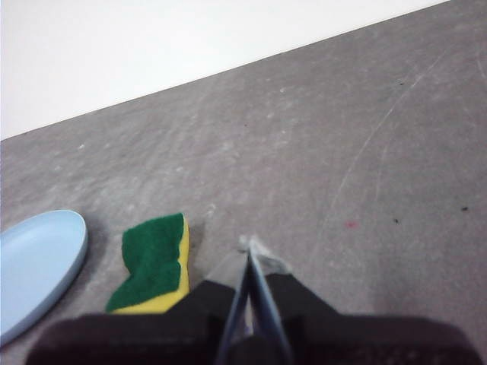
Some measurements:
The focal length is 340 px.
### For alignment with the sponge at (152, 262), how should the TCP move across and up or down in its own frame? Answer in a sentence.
To line the gripper up with the sponge at (152, 262) in its own frame, it should move 3.4 inches left and 4.2 inches down.

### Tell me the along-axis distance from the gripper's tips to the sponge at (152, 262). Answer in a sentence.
In the pointing direction, the distance still to close between the jaws and the sponge at (152, 262) is 5.7 inches.

